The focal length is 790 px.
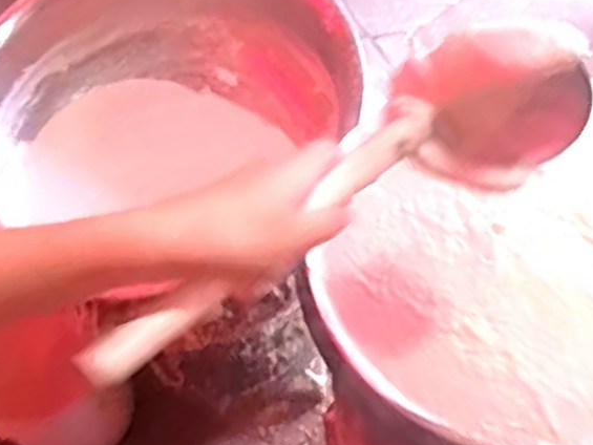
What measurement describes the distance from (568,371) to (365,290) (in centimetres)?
16.7

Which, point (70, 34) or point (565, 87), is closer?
point (565, 87)

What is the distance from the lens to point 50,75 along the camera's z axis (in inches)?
44.48

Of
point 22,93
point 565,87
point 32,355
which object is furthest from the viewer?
point 32,355

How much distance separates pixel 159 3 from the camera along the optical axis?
1.124 meters

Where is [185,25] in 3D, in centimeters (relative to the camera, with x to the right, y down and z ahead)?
(-16.3, -28.8, 114.6)

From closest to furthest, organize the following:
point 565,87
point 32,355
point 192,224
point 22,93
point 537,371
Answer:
point 192,224 → point 565,87 → point 537,371 → point 22,93 → point 32,355

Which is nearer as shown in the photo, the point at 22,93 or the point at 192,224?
the point at 192,224

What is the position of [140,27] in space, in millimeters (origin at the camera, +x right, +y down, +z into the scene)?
(-228, -284, 1141)

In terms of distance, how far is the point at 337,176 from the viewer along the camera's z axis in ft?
1.499

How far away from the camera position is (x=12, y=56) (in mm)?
1090

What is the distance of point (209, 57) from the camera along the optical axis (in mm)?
1172

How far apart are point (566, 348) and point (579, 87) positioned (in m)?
0.231

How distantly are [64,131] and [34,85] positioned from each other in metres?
0.077

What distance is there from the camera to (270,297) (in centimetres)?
97.1

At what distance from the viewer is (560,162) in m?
0.692

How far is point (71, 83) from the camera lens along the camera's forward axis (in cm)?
114.7

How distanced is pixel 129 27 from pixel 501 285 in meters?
0.720

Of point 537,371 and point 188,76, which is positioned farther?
point 188,76

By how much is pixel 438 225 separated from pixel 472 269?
0.048 m

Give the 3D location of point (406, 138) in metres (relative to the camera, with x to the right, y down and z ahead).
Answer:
(0.066, -0.051, 0.474)

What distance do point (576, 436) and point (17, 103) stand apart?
855 millimetres

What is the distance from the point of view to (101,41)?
1136 mm
